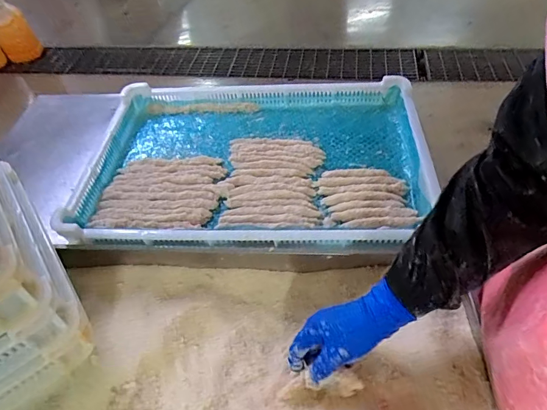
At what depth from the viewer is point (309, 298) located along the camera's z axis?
0.57 metres

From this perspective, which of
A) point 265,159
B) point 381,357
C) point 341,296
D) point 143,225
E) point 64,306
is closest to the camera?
point 64,306

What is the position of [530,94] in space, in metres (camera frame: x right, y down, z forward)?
(0.229, -0.099, 0.338)

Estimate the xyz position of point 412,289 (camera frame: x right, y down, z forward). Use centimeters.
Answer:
(14.7, 9.0, 40.0)

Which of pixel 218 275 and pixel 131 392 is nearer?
pixel 131 392

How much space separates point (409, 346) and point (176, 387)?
306 millimetres

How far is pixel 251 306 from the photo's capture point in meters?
0.57

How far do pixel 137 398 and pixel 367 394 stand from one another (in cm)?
29.4

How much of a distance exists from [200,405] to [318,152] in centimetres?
44.7

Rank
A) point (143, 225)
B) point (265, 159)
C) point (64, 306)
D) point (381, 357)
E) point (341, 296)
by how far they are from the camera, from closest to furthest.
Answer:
point (64, 306) < point (381, 357) < point (341, 296) < point (143, 225) < point (265, 159)

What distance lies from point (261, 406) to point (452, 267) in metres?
0.28

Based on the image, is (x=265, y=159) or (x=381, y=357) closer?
(x=381, y=357)

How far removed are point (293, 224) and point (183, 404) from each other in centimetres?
28.4

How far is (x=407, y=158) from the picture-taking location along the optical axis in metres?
0.67

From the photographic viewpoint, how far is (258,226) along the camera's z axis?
0.58 meters

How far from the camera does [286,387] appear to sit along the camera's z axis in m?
0.46

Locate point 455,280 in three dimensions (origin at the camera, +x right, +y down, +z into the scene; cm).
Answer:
(18.6, 7.6, 38.5)

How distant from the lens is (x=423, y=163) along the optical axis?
0.63 m

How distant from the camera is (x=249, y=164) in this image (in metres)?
0.68

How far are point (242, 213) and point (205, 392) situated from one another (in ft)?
0.85

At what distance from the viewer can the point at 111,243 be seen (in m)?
0.58

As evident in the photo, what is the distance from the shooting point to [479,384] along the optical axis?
1.404 feet

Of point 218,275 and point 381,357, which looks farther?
point 218,275
